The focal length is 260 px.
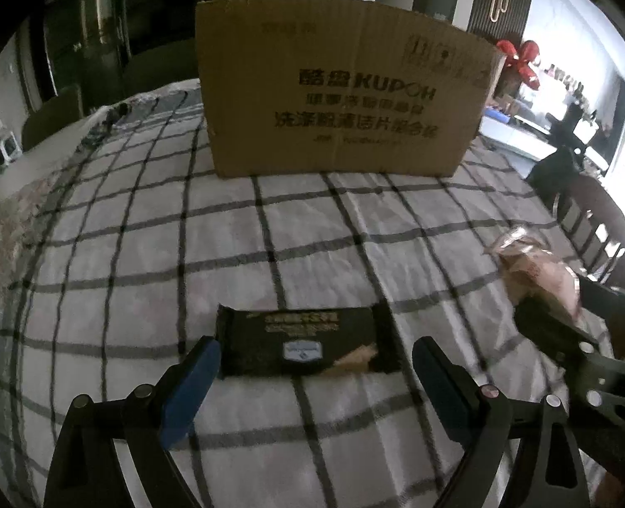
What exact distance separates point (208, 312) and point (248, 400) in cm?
5.4

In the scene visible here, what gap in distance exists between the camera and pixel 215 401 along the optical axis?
4.18 inches

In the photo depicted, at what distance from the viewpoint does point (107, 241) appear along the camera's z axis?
0.524 ft

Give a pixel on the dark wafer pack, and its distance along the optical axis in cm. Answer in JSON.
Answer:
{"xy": [305, 339], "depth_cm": 12.0}

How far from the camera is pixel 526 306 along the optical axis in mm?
88

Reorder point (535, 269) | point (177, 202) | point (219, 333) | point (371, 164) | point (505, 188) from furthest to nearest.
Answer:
point (505, 188), point (371, 164), point (177, 202), point (219, 333), point (535, 269)

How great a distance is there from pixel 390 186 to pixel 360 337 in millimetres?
143

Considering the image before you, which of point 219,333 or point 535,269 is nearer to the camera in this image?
point 535,269

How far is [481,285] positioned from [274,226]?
157mm

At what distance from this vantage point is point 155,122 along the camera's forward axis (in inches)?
11.59

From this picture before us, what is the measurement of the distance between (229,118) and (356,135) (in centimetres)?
9.6

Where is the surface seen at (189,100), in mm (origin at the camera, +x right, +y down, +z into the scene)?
(-209, -265, 343)

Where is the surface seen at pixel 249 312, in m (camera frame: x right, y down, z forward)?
(-0.033, 0.030, 0.127)

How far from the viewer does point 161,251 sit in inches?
6.21

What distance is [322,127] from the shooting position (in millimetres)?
175

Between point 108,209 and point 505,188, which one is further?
point 505,188

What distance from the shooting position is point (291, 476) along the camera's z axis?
0.09m

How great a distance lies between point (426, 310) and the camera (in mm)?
144
